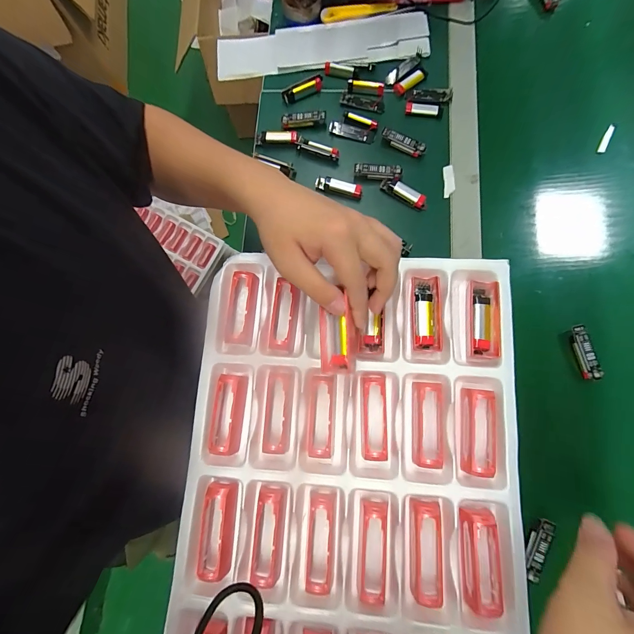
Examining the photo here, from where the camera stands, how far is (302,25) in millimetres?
530

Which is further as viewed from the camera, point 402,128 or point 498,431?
point 402,128

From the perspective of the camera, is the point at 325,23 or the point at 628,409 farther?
the point at 325,23

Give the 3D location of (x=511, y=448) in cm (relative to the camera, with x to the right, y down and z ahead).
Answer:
(18.5, 12.5, 30.3)

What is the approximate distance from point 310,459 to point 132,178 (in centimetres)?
33.0

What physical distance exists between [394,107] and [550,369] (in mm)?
487

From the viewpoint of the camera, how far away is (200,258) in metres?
1.048

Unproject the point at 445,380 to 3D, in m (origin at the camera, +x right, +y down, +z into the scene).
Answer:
(0.127, 0.063, 0.313)

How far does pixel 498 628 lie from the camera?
0.891ft

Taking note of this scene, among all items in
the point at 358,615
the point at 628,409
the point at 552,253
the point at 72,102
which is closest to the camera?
the point at 72,102

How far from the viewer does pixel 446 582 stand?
0.281 m

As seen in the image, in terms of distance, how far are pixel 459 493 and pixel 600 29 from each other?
1.223 metres

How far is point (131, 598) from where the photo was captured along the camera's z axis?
1.324 m

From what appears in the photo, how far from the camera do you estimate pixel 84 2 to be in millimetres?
1505

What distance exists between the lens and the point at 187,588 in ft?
0.970

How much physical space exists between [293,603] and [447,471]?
0.601ft

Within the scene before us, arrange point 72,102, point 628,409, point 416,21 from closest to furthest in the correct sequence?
point 72,102, point 628,409, point 416,21

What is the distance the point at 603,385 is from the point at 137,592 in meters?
1.802

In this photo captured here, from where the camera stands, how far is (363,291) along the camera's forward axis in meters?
0.268

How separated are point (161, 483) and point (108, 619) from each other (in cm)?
154.9

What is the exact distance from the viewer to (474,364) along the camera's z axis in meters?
0.321

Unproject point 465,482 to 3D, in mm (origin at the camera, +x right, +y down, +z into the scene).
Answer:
(143, 159, 307)
